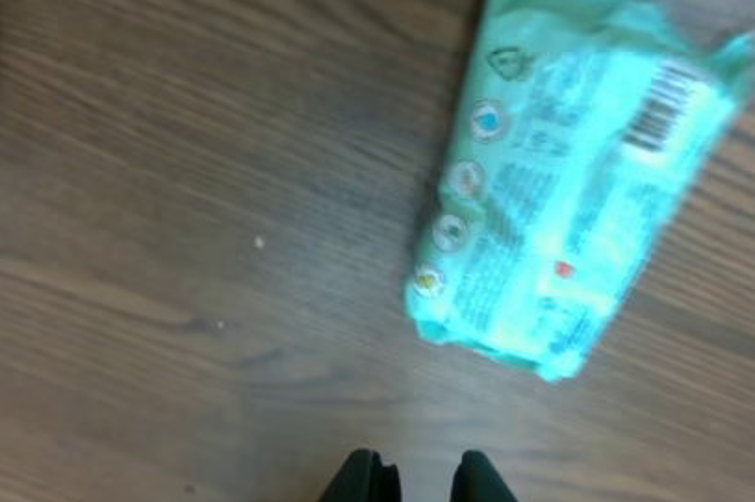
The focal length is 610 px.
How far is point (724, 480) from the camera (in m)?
0.272
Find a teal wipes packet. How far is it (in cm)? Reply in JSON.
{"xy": [601, 106], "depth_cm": 17.2}
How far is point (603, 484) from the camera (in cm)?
28.6
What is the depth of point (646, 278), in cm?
22.4
